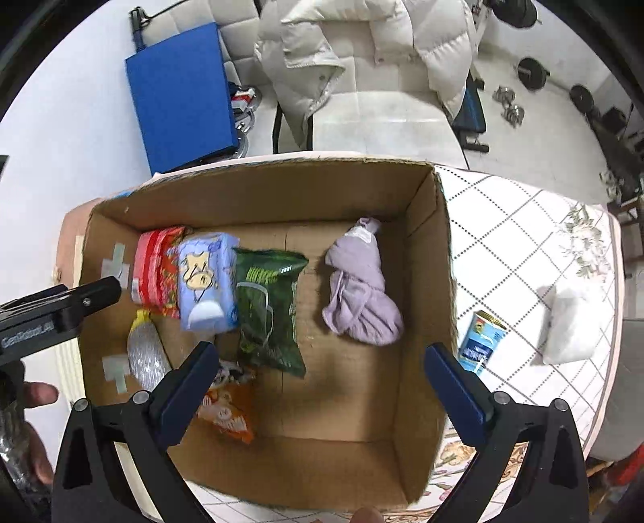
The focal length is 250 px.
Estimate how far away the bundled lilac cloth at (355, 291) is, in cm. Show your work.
Physical span: about 9.3 cm
Opposite edges: (342, 235), (368, 344)
Apparent span = sqrt((368 - 342)^2 + (344 - 235)^2) = 112 px
Distance = focal length * physical span / apparent span = 250 * 9.3 / 112 = 20.8 cm
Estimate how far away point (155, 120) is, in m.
0.503
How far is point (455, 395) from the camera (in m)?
0.075
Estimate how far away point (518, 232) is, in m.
0.232
